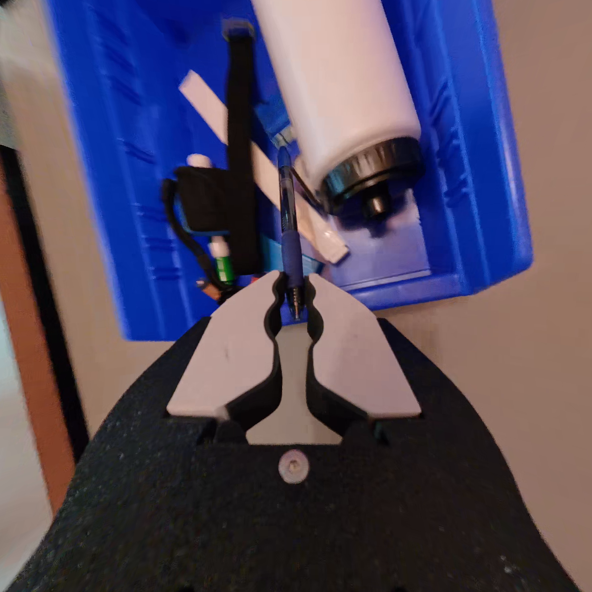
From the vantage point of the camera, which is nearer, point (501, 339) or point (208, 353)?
point (208, 353)

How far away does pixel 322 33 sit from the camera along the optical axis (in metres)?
0.136

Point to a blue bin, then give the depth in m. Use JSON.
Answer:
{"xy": [480, 179], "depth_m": 0.110}

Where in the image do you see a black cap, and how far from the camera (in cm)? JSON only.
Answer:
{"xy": [376, 168], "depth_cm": 13.6}

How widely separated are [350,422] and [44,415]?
15.99 inches

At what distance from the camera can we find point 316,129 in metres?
0.147

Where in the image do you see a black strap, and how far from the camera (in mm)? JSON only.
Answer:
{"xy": [238, 128], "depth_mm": 191}

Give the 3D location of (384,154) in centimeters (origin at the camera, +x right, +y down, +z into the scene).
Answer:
(4.8, -7.7, 13.5)

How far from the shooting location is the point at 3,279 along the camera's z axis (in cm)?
29.1

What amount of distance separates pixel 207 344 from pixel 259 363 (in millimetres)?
20

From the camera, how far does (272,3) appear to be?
14.8 centimetres

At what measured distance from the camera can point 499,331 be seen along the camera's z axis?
0.185 m

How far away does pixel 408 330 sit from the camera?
20.4 centimetres

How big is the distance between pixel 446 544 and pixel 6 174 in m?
0.551

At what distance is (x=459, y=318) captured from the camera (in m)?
0.192

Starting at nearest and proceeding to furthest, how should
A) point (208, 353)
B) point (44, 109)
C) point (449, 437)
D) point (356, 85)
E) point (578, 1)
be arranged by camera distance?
point (449, 437), point (208, 353), point (356, 85), point (578, 1), point (44, 109)

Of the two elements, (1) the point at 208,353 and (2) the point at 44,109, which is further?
(2) the point at 44,109

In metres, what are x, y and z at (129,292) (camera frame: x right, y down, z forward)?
(-0.110, -0.002, 0.163)

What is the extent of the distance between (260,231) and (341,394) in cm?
19.0

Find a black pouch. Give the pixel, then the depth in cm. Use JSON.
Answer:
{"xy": [202, 198], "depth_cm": 19.4}

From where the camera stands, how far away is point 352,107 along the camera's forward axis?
13.5 centimetres

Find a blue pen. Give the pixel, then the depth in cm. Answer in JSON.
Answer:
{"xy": [289, 230], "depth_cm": 13.9}
